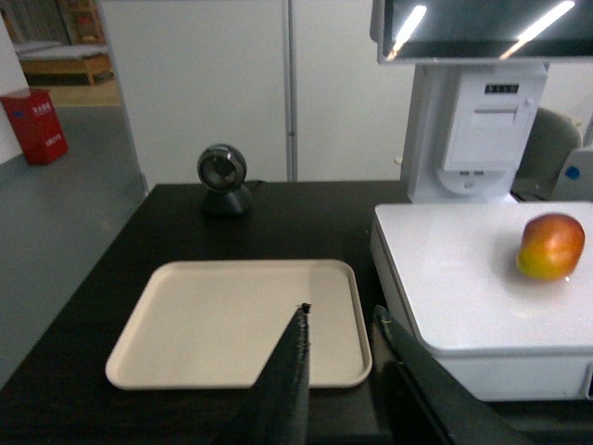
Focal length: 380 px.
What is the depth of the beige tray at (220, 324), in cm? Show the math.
Real size ≈ 30.0 cm
Opposite edges: (126, 325), (363, 323)
Size in pixels = √((363 - 126)² + (325 - 323)²) = 237 px
Depth = focal length × real size / size in pixels = 380 × 30.0 / 237 = 48.1 cm
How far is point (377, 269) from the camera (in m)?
0.54
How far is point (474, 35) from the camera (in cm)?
48.1
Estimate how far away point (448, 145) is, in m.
0.57
